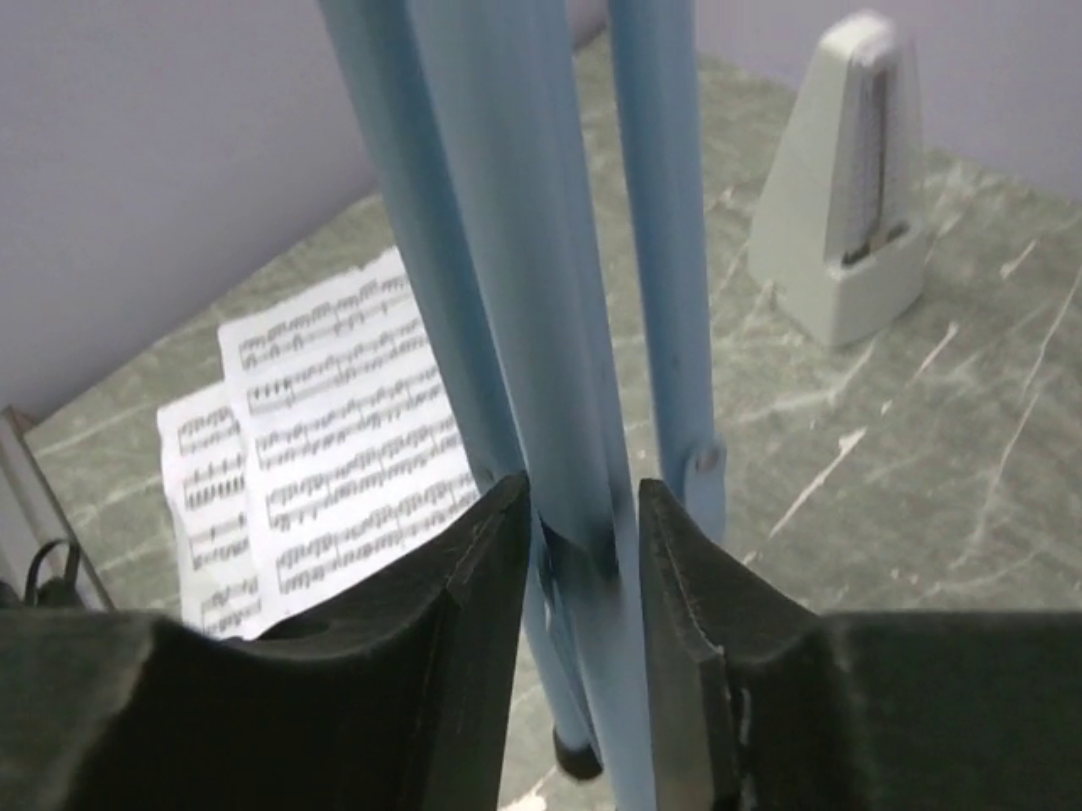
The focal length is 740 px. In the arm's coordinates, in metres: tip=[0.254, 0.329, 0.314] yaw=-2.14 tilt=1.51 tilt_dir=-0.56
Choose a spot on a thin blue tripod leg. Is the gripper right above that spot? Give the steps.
Thin blue tripod leg: at (369, 54)
Where the gripper would land: (580, 494)
Offset right in the image ≈ -0.018 m
Offset up in the image ≈ 0.036 m
Image right, in the arm's axes = (cos(yaw), sin(yaw)) = (cos(-2.14), sin(-2.14)) = (-0.539, -0.842)
Image up, in the arm's axes = (-sin(yaw), cos(yaw)) = (0.842, -0.539)
Move = offset right × image right + offset up × image up = -0.018 × (-0.539, -0.842) + 0.036 × (0.842, -0.539) = (0.040, -0.004) m
Goal = tip + move = (0.254, 0.329) + (0.040, -0.004) = (0.294, 0.325) m
Distance to move = √(0.040² + (-0.004)²) = 0.040 m
Lined up (within 0.02 m)? 0.040 ≥ 0.02, so no
